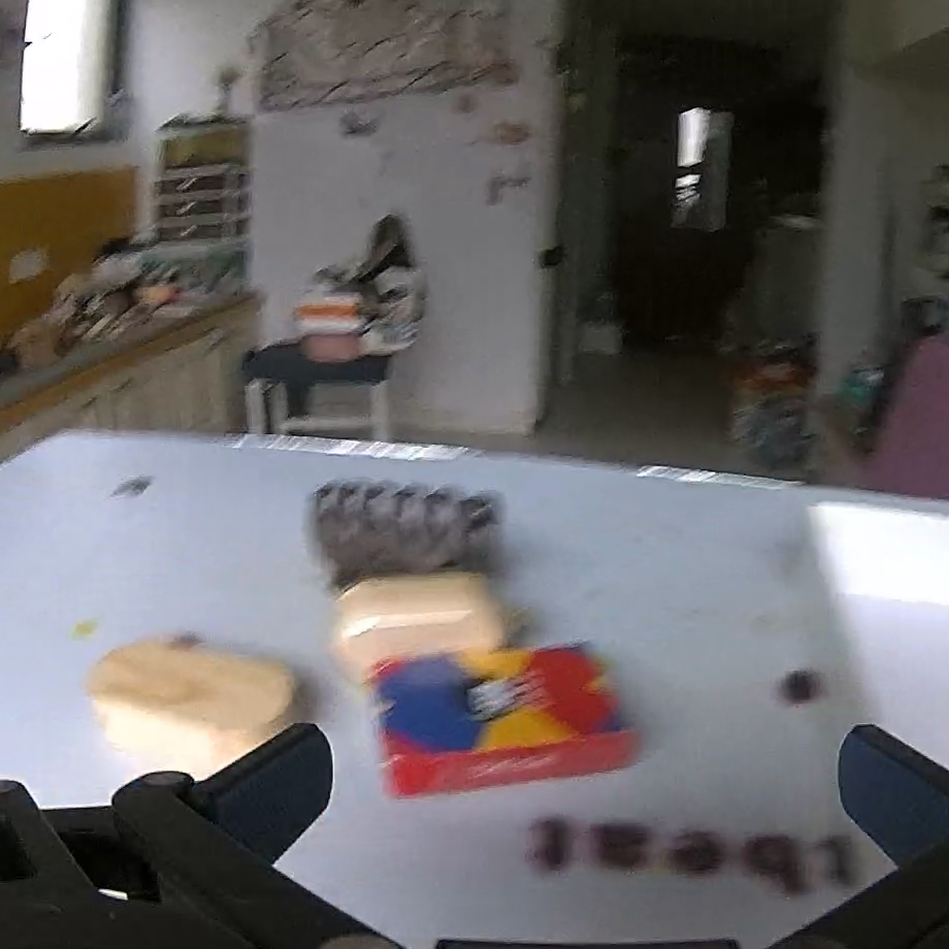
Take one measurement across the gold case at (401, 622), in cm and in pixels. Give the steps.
Actual size ≈ 6.8 cm
Edges: (333, 639), (499, 599)
Size in the image = √((499 - 333)² + (639 - 599)²) = 171 px
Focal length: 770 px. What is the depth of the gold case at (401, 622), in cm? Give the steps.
Distance from the camera = focal length × actual size / size in the image = 770 × 6.8 / 171 = 30.6 cm
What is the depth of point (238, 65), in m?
2.197
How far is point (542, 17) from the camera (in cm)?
215.0
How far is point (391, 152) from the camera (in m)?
2.378
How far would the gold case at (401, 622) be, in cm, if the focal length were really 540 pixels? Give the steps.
Distance from the camera = focal length × actual size / size in the image = 540 × 6.8 / 171 = 21.5 cm
